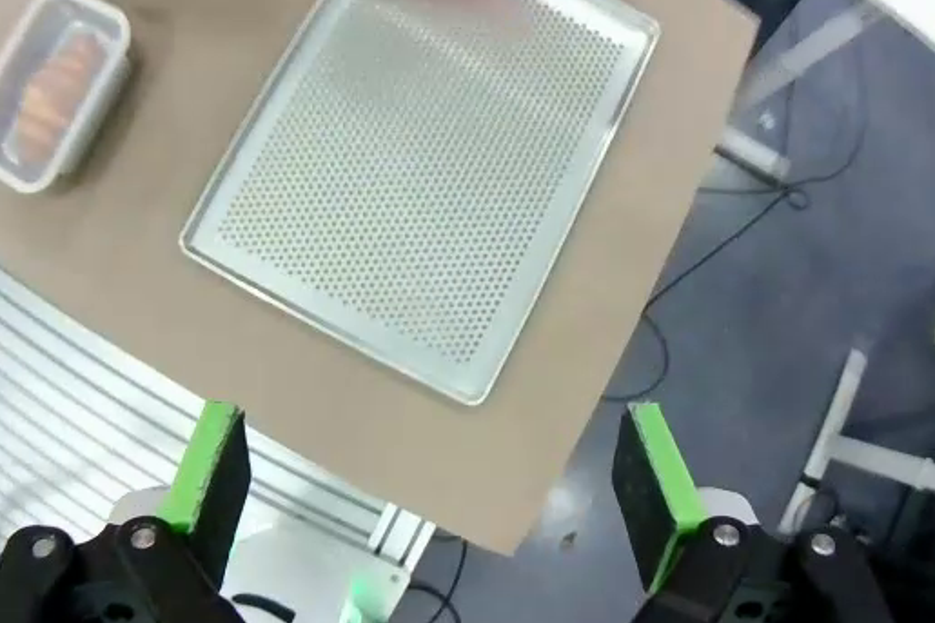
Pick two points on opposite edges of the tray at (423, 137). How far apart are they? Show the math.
Actual size ≈ 31.0 cm
Opposite edges: (279, 67), (574, 220)
Apparent size = sqrt((574 - 279)^2 + (220 - 67)^2) = 332 px
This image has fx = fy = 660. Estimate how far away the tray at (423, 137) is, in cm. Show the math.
Distance from the camera = focal length * actual size / apparent size = 660 * 31.0 / 332 = 61.6 cm
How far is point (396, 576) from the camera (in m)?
0.66
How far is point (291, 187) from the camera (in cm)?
58.7
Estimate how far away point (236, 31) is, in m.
0.61
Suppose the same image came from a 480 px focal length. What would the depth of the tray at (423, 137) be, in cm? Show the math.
Distance from the camera = focal length * actual size / apparent size = 480 * 31.0 / 332 = 44.8 cm
